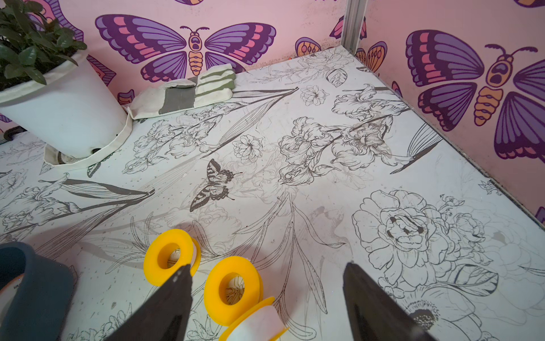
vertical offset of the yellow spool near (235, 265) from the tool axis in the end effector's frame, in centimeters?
Down: 9.5 centimeters.
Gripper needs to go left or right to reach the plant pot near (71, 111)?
Left.
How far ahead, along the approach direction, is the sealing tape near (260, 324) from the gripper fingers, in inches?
0.9 inches.
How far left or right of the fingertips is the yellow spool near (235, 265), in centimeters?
Left: 3.6 centimeters.
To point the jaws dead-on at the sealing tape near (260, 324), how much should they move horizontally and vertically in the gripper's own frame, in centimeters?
Left: 0.7 centimeters / down: 8.9 centimeters.
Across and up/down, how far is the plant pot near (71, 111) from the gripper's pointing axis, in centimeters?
Left: 32.5 centimeters / up: 2.4 centimeters.
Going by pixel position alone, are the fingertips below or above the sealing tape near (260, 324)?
Above.
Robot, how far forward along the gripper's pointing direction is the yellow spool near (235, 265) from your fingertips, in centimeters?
7.9 centimeters.
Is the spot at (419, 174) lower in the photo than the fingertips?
No.
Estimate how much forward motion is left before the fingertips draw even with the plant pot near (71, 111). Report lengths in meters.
0.252 meters.
